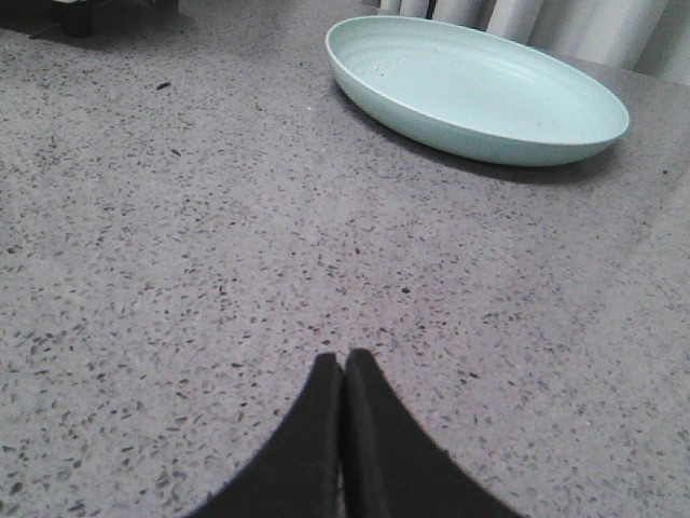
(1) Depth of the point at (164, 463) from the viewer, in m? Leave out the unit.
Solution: 0.14
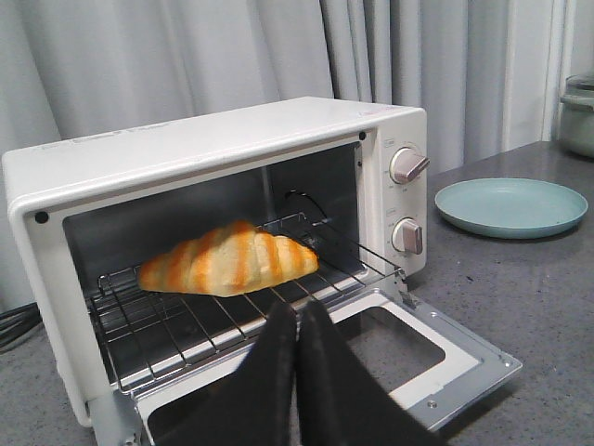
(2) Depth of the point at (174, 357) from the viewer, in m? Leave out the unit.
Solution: 0.38
